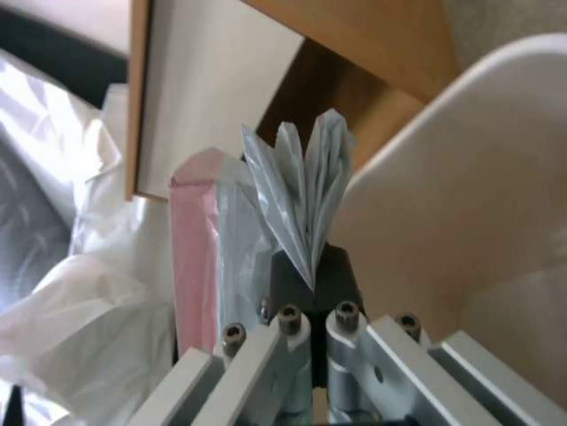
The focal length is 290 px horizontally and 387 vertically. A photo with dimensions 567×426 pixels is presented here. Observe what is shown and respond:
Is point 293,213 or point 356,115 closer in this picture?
point 293,213

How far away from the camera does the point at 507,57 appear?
12.8 cm

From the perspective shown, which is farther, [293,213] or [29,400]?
[29,400]

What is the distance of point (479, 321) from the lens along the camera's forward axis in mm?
386

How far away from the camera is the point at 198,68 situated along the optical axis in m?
0.33

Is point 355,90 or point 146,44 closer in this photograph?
point 146,44

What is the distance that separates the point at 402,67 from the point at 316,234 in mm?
339

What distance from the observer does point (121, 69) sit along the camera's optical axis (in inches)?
29.62

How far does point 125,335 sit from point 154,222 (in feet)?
0.65

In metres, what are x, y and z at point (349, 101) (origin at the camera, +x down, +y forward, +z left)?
(-0.162, 0.550, -0.128)

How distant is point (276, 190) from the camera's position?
124 mm

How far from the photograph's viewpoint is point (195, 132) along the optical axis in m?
0.41

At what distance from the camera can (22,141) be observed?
0.66 m

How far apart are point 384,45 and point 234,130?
8.72 inches

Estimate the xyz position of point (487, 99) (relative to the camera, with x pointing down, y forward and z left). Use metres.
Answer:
(-0.046, 0.153, -0.110)

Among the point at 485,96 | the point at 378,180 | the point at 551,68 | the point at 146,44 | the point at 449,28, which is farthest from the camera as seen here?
the point at 449,28

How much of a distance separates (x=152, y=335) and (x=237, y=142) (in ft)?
1.04

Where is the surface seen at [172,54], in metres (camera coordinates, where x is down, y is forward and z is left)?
(-0.132, 0.315, 0.122)

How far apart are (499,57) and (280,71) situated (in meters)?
0.25

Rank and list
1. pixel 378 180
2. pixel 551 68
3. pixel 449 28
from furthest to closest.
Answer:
pixel 449 28 > pixel 378 180 > pixel 551 68

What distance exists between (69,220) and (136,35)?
605 mm

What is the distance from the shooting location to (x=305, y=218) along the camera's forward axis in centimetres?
12.1

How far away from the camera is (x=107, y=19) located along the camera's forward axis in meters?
0.66
